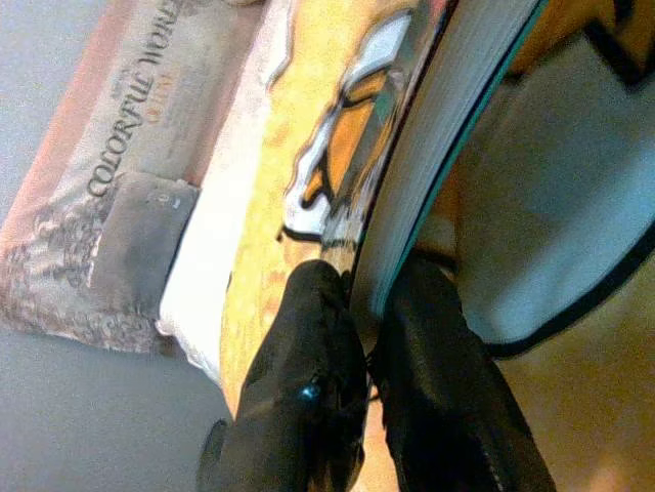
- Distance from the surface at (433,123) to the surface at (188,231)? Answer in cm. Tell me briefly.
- Around 109.8 centimetres.
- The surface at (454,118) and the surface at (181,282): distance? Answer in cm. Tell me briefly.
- Looks like 95.7 centimetres.
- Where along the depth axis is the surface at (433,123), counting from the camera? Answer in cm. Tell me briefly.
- About 6.3 centimetres.
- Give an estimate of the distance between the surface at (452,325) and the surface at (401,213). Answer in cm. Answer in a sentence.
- They're about 2.0 centimetres apart.
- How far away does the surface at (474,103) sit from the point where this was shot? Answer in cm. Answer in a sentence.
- I'd estimate 6.1 centimetres.
